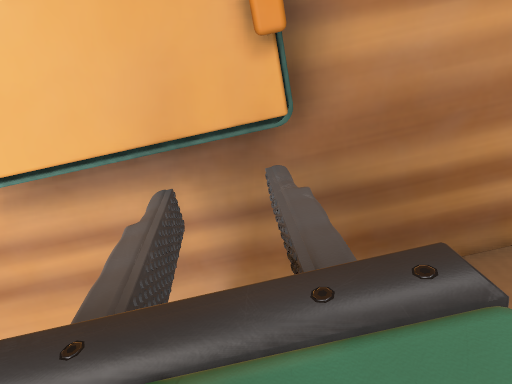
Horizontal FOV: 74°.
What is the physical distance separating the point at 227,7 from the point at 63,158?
10.7 centimetres

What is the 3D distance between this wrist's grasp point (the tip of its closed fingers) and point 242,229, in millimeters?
58

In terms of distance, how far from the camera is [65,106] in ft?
0.53

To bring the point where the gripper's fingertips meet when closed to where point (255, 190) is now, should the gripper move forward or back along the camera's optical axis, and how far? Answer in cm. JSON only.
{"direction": "forward", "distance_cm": 4.3}

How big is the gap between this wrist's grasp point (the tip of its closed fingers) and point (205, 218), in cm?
5.2

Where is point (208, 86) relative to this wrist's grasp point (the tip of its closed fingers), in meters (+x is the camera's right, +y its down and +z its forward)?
(-0.005, -0.053, -0.023)

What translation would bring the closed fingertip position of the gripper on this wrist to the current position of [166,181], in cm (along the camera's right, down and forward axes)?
(-4.0, -1.0, 3.5)

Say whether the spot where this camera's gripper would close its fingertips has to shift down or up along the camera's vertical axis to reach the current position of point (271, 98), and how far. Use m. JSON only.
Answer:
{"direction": "up", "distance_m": 0.049}

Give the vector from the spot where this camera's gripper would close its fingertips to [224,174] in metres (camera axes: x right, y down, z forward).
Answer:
(-0.003, -0.015, 0.037)

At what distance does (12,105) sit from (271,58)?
12.2cm

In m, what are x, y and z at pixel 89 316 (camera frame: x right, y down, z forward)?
(-0.045, 0.034, 0.093)

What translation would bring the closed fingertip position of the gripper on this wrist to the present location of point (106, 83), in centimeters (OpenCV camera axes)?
(-5.2, -5.3, -2.7)

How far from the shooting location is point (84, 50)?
15.2cm

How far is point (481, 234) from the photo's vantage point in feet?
0.84

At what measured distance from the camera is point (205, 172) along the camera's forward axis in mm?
220

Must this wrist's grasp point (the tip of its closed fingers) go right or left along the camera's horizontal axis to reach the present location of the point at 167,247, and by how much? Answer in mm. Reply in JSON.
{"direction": "left", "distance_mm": 20}

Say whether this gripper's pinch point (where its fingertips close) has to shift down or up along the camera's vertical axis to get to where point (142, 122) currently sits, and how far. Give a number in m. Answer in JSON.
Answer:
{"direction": "up", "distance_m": 0.037}

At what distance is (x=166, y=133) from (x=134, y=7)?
56mm

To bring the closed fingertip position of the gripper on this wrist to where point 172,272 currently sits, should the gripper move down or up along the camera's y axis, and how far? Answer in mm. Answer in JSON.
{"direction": "down", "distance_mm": 31}

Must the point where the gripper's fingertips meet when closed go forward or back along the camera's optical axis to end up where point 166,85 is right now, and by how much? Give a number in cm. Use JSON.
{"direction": "back", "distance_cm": 2.4}
